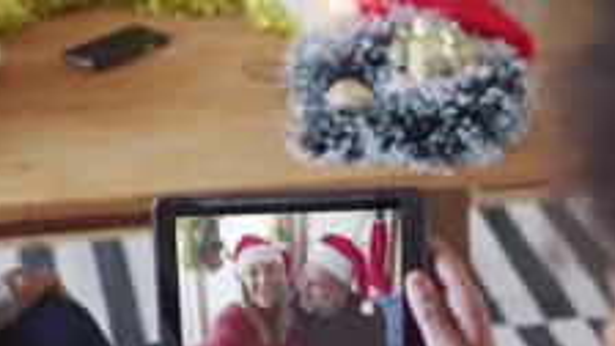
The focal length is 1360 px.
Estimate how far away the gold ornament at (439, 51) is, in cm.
156.2
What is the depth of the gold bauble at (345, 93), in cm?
153.9
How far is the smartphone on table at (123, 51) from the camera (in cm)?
170.7
